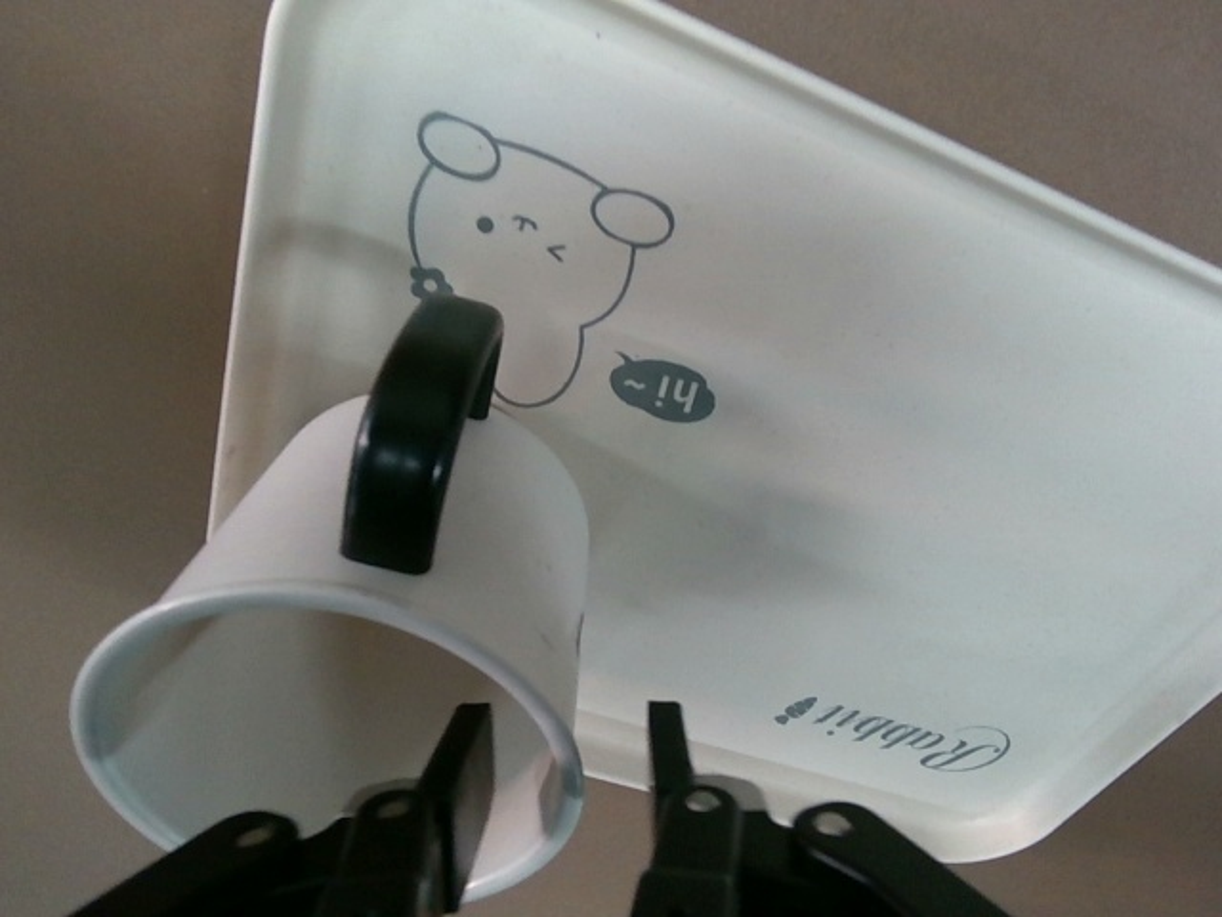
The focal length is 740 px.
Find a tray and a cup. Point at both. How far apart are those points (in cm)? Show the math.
Tray: at (875, 402), depth ~ 19.5 cm
Cup: at (294, 677), depth ~ 19.0 cm
Difference across the image ~ 16.7 cm
Depth difference = 19.5 - 19.0 = 0.5 cm
Distance = sqrt(difference across the image**2 + depth difference**2) = sqrt(16.7**2 + 0.5**2) = 16.7 cm
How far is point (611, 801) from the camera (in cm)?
28.2
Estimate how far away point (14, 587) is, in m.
0.233
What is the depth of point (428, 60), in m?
0.154
